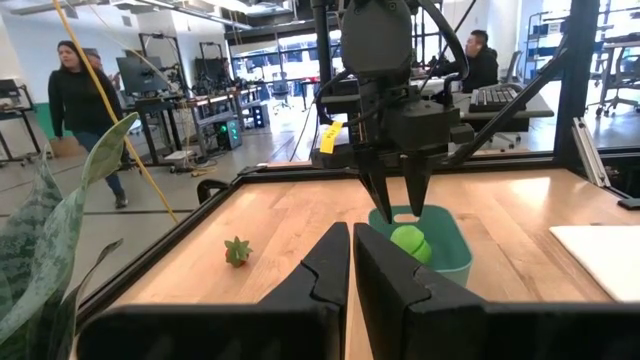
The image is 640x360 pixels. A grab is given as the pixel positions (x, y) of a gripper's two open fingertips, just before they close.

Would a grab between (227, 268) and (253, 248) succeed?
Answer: Yes

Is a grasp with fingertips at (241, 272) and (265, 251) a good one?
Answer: No

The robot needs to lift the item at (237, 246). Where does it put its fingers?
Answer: [[212, 266], [265, 252]]

